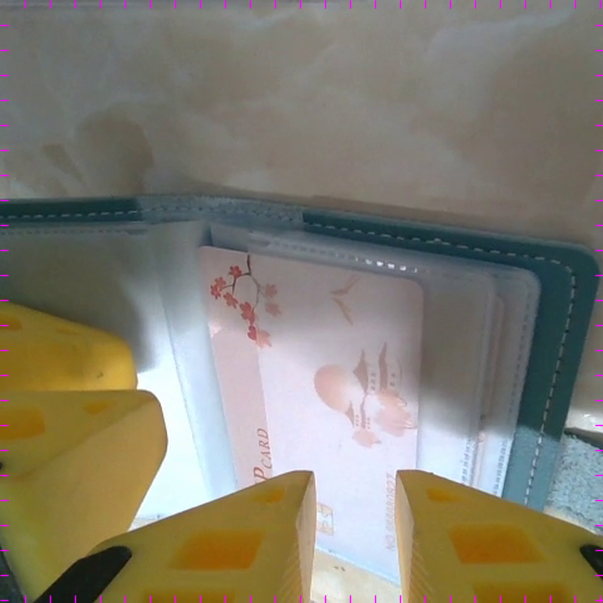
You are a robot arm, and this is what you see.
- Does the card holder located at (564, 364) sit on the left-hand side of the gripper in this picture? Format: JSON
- {"value": false}
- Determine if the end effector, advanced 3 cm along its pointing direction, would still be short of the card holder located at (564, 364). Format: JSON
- {"value": false}
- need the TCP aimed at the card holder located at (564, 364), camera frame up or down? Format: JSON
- {"value": "up"}
